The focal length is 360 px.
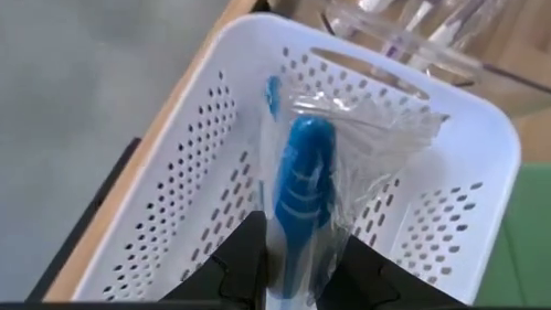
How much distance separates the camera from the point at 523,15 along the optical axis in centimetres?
27.5

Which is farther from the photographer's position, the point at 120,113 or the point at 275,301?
the point at 120,113

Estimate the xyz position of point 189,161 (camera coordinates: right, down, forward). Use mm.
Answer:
(-48, 4, 196)

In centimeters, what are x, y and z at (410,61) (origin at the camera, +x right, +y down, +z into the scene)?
(9.3, -6.5, 25.6)

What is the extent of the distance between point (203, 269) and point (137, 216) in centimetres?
10.6

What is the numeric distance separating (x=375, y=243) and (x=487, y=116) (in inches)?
3.60

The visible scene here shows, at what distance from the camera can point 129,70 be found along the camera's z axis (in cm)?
122.2

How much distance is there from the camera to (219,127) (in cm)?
21.4

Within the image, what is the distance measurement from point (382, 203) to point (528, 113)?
0.428ft

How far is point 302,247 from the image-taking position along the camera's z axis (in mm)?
81

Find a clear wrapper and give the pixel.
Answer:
(304, 177)

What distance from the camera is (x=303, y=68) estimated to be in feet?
0.632

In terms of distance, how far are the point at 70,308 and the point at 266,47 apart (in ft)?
0.553

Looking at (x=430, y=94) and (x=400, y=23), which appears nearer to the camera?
(x=430, y=94)

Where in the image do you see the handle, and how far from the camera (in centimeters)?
(299, 232), 7.9 centimeters

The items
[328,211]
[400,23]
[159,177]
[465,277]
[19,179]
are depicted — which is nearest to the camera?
[328,211]

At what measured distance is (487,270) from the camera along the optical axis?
0.700 ft

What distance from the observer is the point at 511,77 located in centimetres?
26.3

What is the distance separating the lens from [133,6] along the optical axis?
128.6 cm
